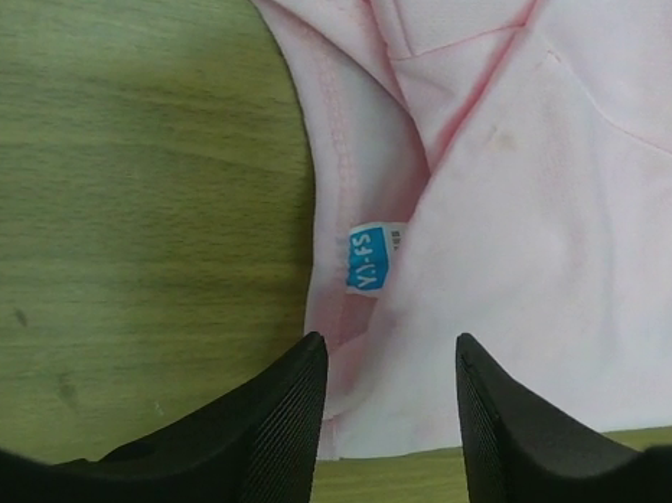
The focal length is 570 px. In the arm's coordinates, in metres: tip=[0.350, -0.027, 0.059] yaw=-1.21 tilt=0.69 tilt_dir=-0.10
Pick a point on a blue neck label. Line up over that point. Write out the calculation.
Blue neck label: at (365, 257)
Where the gripper would land: (354, 307)
Gap right in the image ~ 0.004 m
Gap up in the image ~ 0.017 m
Image right, in the arm's axes = (cos(yaw), sin(yaw)) = (cos(-1.21), sin(-1.21)) = (0.353, -0.936)
Image up, in the arm's axes = (-sin(yaw), cos(yaw)) = (0.936, 0.353)
Move = gap right * image right + gap up * image up = 0.004 * (0.353, -0.936) + 0.017 * (0.936, 0.353) = (0.017, 0.002) m
Goal = tip + move = (0.350, -0.027) + (0.017, 0.002) = (0.367, -0.025) m
Distance to move = sqrt(0.017**2 + 0.002**2) = 0.017 m
Lined up before moving (within 0.02 m)? 0.017 < 0.02, so yes
